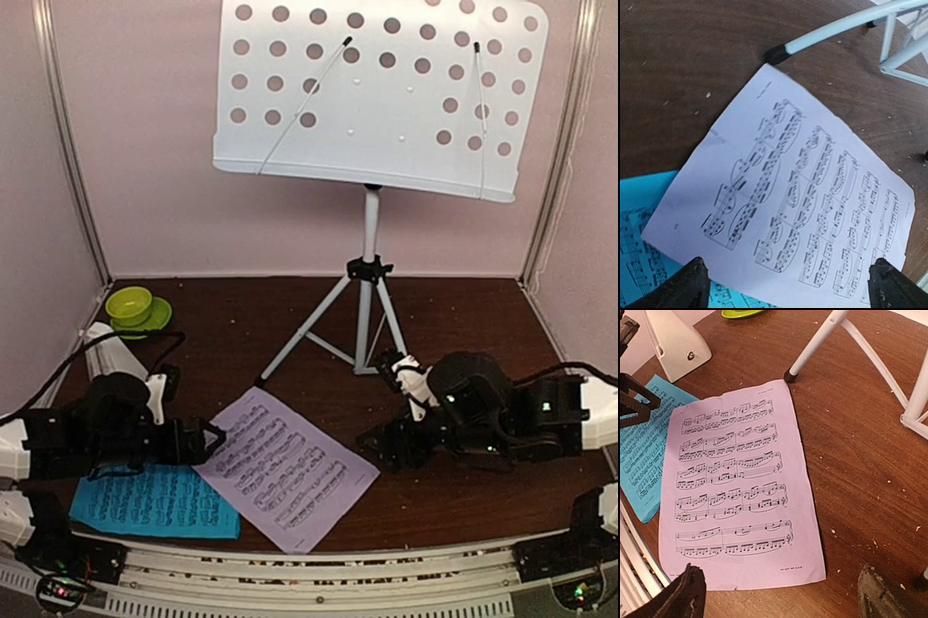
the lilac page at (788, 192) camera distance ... 19.1 cm
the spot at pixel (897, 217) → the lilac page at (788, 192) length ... 17.7 cm
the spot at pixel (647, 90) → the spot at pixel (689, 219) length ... 11.5 cm
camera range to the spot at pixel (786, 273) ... 16.5 cm
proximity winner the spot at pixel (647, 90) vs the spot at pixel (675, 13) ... the spot at pixel (647, 90)
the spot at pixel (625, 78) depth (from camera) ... 15.5 cm
